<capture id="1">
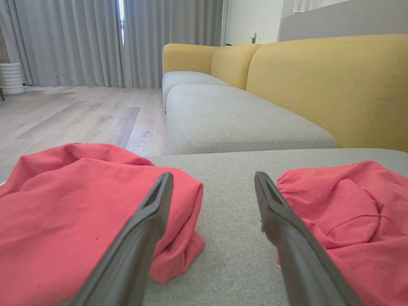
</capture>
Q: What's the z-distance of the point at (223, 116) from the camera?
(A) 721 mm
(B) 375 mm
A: (A) 721 mm
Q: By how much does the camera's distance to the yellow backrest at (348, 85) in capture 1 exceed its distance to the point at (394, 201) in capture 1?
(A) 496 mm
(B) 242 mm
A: (A) 496 mm
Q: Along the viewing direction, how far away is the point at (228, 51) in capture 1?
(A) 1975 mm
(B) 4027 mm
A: (A) 1975 mm
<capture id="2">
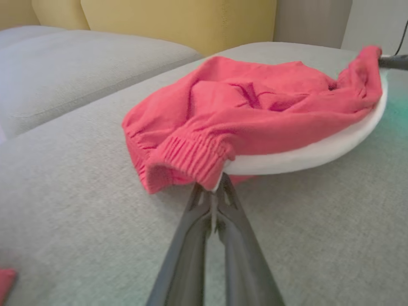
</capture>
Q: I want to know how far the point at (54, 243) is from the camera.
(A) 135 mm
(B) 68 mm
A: (A) 135 mm
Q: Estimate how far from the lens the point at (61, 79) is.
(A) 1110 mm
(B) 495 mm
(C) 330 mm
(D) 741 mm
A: (B) 495 mm
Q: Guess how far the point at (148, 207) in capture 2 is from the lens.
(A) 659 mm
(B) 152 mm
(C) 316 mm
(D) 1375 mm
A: (B) 152 mm
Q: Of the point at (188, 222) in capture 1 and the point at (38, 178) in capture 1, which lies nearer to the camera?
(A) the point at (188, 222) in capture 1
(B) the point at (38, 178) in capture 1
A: (A) the point at (188, 222) in capture 1
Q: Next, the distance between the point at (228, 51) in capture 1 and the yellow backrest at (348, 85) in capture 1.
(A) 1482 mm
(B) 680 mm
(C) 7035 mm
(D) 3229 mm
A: (A) 1482 mm
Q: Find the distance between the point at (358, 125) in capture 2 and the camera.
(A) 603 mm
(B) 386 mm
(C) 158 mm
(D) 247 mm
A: (C) 158 mm
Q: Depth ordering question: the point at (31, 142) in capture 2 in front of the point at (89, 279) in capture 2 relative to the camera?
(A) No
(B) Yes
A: (A) No
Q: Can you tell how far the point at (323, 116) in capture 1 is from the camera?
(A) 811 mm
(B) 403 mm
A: (A) 811 mm
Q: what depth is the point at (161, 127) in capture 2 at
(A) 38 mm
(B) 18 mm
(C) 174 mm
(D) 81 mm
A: (C) 174 mm
